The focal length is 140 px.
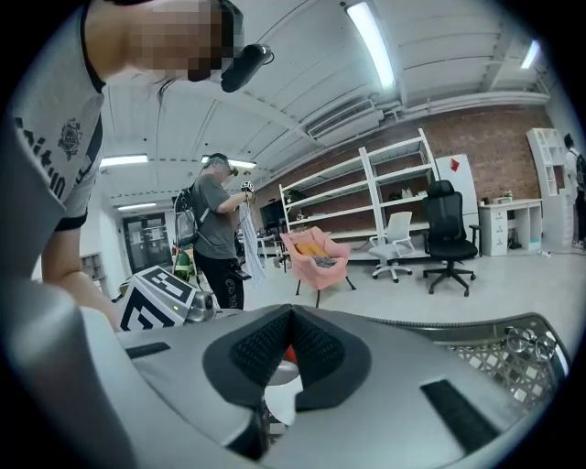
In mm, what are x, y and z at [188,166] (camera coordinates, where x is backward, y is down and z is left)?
(-2326, -1415, 2192)

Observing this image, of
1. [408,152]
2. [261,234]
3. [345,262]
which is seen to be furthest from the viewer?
[261,234]

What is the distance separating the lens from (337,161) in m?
2.504

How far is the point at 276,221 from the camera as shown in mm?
3505

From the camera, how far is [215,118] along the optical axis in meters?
1.446

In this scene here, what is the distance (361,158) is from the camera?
5.819 ft

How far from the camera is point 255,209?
443.9 cm

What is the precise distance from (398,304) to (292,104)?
8.833ft

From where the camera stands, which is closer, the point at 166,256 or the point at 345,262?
the point at 345,262

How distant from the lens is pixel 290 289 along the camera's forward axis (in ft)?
5.974

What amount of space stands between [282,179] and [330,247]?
257.6cm

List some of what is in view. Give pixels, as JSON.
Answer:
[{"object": "standing person", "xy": [214, 238]}]

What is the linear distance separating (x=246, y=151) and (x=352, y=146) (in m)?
2.080

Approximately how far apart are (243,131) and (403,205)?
9.418 ft

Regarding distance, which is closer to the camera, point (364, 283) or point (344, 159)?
point (364, 283)

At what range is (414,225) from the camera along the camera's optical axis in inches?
59.93

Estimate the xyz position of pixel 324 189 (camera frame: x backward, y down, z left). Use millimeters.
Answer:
(-2770, -929, -667)

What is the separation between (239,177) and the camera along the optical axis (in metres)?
3.555
